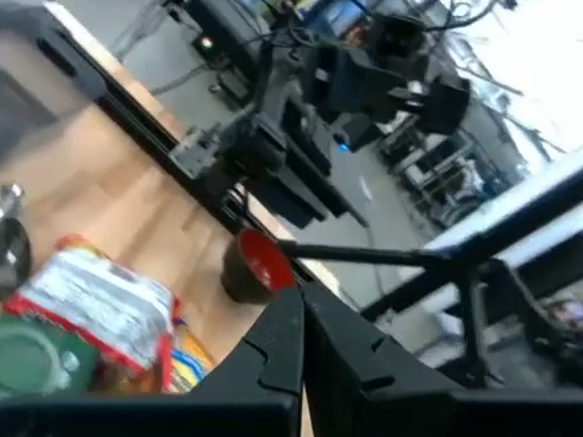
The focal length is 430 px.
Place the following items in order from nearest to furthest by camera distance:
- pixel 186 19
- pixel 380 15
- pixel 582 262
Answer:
pixel 380 15 < pixel 186 19 < pixel 582 262

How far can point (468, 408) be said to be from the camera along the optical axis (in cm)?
3.6

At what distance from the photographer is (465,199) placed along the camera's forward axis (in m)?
4.96

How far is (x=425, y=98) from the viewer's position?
46.4 cm

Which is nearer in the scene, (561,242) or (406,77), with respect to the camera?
(406,77)

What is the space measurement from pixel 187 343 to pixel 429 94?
35.6 centimetres

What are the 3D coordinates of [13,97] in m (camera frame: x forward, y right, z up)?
(0.487, -0.332, 0.145)

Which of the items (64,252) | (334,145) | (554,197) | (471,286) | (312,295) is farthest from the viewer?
(334,145)

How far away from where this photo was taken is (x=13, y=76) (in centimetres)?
50.6

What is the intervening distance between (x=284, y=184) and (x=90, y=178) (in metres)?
0.73

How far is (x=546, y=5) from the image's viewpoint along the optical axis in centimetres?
443.5

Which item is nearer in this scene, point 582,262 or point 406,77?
point 406,77

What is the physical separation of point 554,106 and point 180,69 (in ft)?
12.85

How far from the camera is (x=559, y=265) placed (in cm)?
428.7

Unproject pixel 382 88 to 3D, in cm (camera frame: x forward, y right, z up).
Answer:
(43.6, 8.9, 12.9)

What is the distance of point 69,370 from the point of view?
11.58 inches

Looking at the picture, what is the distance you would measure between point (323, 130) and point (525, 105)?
168.65 inches

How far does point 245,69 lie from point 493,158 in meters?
4.58

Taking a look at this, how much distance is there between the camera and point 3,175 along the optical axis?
409mm

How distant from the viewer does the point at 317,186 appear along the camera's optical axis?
3.908 ft

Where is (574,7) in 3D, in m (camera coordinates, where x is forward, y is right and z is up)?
(4.334, 2.690, 2.020)

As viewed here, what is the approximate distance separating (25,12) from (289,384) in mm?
627
